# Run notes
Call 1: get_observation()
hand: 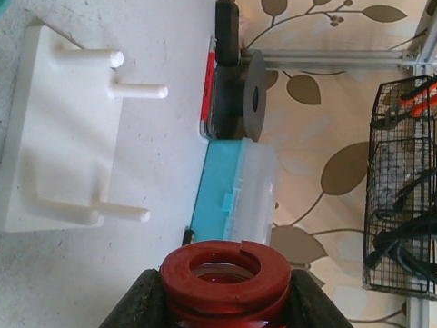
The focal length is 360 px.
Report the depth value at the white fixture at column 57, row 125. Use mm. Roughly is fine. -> approximately 298 mm
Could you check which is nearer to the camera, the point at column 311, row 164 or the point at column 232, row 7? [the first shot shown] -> the point at column 232, row 7
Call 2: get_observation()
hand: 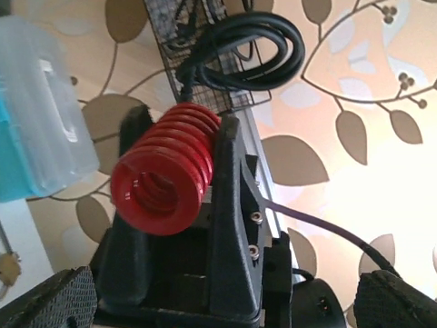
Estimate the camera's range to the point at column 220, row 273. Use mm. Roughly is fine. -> approximately 131 mm
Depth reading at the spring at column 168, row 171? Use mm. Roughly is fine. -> approximately 102 mm
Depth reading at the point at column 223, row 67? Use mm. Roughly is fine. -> approximately 597 mm
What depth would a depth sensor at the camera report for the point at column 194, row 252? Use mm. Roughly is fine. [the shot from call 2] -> approximately 165 mm
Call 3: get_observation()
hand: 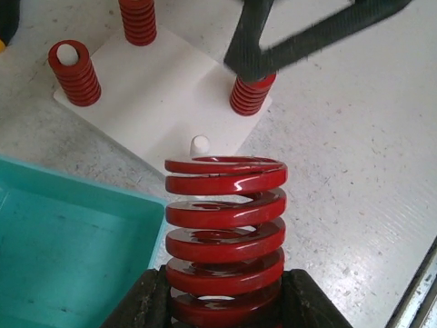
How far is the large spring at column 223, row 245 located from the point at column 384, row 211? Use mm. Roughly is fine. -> approximately 288 mm
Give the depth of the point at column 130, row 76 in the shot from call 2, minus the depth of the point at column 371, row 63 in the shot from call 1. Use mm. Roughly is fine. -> -138 mm
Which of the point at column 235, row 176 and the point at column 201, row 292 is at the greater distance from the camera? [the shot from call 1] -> the point at column 235, row 176
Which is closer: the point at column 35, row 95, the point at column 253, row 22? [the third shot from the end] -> the point at column 35, row 95
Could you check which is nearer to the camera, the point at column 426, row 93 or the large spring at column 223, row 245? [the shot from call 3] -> the large spring at column 223, row 245
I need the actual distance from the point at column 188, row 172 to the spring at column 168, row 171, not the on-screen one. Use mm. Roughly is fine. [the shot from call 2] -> approximately 6 mm
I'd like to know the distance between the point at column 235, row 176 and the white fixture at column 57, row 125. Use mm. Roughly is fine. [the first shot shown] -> approximately 391 mm
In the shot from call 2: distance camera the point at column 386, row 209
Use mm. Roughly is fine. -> approximately 686 mm
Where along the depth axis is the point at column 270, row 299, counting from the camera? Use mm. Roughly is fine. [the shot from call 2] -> approximately 156 mm
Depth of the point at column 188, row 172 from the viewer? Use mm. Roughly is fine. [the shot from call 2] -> approximately 101 mm
